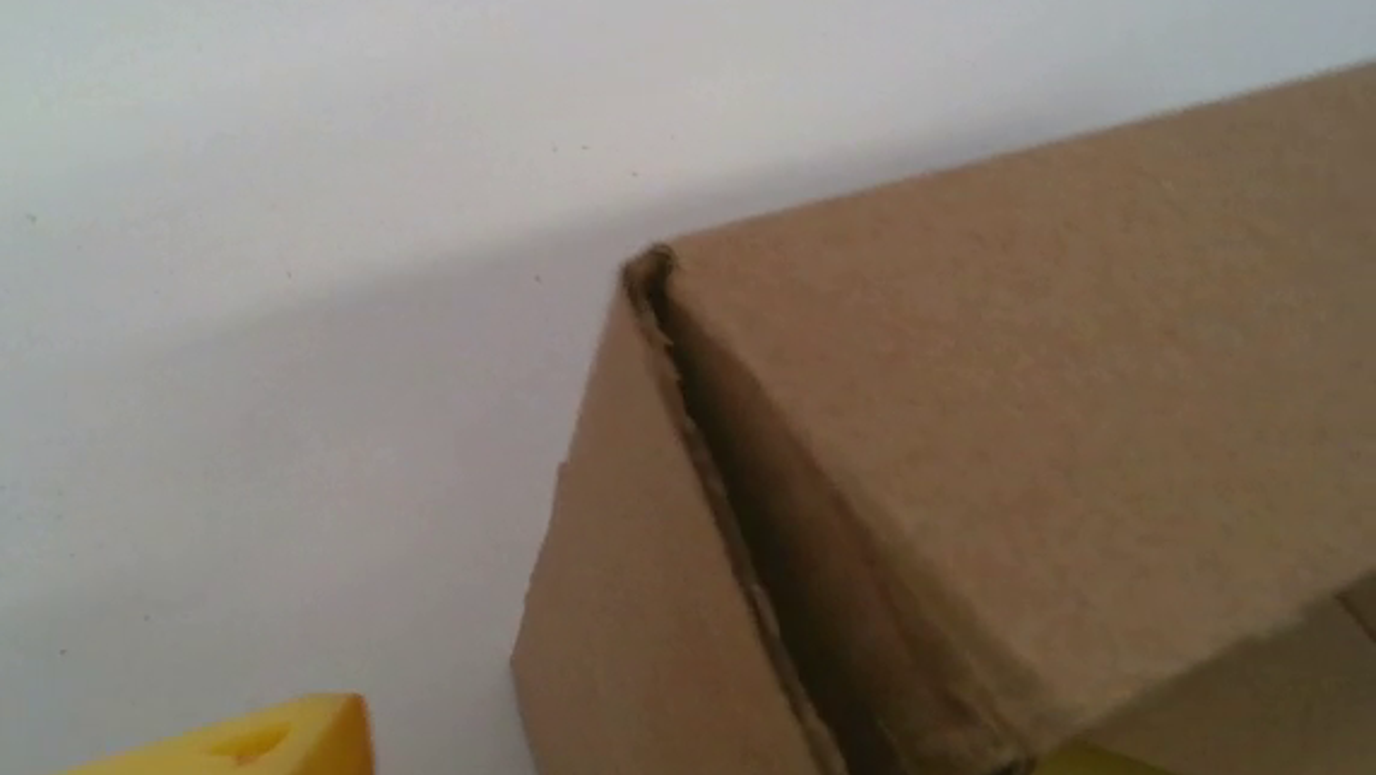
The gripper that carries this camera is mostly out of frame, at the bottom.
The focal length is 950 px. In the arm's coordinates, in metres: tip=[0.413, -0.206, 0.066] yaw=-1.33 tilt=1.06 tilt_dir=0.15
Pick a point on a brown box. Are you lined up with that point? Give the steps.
Brown box: at (973, 468)
Where the gripper would land if lowered straight down: (617, 739)
Gap right in the image ≈ 0.016 m
Gap up in the image ≈ 0.006 m
Image right, in the arm's axes = (cos(yaw), sin(yaw)) = (cos(-1.33), sin(-1.33)) = (0.238, -0.971)
Image up, in the arm's axes = (-sin(yaw), cos(yaw)) = (0.971, 0.238)
Move = gap right × image right + gap up × image up = 0.016 × (0.238, -0.971) + 0.006 × (0.971, 0.238) = (0.010, -0.014) m
Target = tip + move = (0.413, -0.206) + (0.010, -0.014) = (0.423, -0.220) m
Distance to move = √(0.010² + (-0.014)²) = 0.017 m
Lined up (within 0.02 m)? 0.017 < 0.02, so yes
